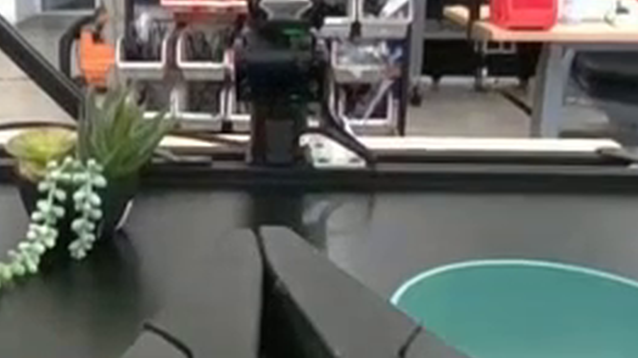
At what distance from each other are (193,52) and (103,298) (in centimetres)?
213.6

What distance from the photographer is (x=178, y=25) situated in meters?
2.560

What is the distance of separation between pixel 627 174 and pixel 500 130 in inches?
97.74

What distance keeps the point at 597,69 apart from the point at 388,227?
2530 millimetres

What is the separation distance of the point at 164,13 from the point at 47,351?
2260 millimetres

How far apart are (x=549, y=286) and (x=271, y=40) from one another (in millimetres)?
388

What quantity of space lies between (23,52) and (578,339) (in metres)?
0.544

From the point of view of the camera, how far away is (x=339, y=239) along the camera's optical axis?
0.657 meters

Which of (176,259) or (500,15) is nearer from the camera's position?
(176,259)

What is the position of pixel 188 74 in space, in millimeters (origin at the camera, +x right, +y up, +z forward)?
(-428, 341, 2529)

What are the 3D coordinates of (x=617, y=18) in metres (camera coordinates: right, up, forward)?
(0.917, 0.511, 2.649)

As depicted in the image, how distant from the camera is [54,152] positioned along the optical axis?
591 millimetres

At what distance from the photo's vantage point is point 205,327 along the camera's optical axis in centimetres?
7.4

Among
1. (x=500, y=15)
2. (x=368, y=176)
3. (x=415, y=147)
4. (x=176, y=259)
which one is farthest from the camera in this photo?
(x=500, y=15)

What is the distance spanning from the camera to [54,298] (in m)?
0.527

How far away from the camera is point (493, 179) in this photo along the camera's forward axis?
0.798m

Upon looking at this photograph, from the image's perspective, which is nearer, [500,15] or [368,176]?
[368,176]

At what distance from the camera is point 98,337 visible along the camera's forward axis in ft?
1.589

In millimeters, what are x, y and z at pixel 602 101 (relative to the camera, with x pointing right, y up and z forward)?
(1003, 290, 3069)

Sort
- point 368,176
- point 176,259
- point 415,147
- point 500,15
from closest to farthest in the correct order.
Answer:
point 176,259 → point 368,176 → point 415,147 → point 500,15

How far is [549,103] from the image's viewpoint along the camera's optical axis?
2973 millimetres

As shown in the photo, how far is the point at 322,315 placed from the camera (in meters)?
0.079
